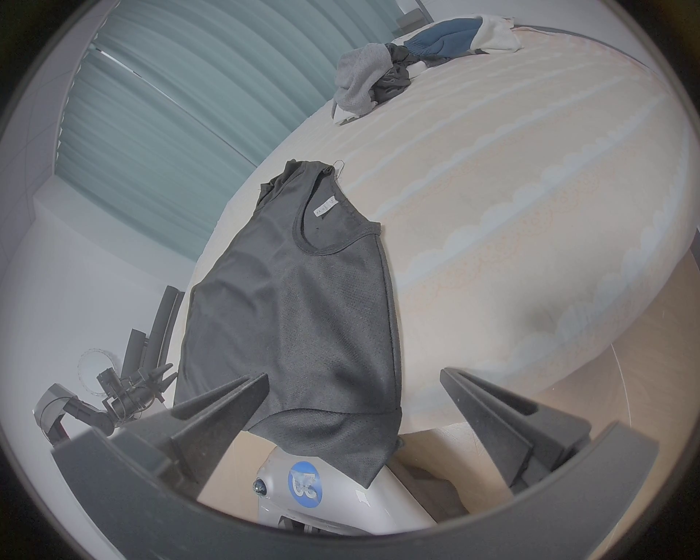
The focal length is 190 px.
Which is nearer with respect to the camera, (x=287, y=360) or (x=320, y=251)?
(x=287, y=360)

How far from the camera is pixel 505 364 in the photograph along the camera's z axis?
7.4 cm

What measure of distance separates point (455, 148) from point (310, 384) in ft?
0.798

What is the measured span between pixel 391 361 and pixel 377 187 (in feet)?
0.550

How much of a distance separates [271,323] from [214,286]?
31.9cm

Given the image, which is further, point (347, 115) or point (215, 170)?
point (215, 170)

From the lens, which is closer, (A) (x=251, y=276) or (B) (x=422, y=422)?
(B) (x=422, y=422)

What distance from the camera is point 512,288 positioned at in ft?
0.269

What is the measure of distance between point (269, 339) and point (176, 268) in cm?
268.5

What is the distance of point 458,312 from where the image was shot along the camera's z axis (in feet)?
0.315

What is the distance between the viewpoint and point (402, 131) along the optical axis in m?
0.213

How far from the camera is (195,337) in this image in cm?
35.5

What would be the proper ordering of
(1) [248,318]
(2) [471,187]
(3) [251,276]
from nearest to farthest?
1. (2) [471,187]
2. (1) [248,318]
3. (3) [251,276]

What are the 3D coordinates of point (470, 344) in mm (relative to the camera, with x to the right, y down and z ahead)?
(64, 34, 87)

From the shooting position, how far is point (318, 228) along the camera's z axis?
21.6 centimetres

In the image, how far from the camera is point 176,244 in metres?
1.849

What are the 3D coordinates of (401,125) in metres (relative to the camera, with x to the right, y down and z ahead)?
(0.075, -0.223, 0.221)

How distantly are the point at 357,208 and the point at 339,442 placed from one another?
0.667 ft

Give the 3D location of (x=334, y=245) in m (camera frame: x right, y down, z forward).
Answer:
(-0.014, -0.033, 0.177)

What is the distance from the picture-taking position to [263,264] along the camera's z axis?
26.0 cm

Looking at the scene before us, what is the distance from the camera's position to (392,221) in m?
0.154

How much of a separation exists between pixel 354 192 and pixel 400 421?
22.2 cm

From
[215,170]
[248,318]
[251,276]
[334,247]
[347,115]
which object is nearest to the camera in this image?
[334,247]
